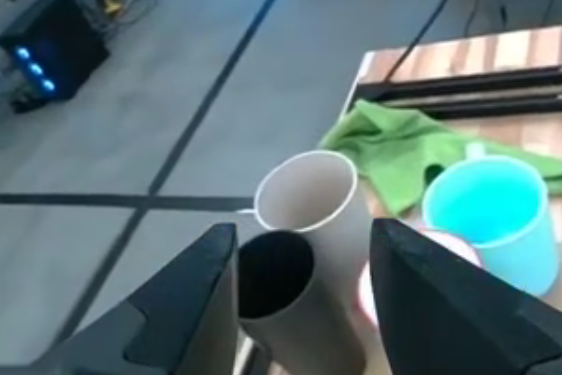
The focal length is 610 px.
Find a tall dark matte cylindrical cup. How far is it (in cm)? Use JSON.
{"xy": [295, 321], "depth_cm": 40.4}
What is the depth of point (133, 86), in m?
3.461
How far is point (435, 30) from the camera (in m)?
2.545
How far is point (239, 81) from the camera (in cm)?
297.9
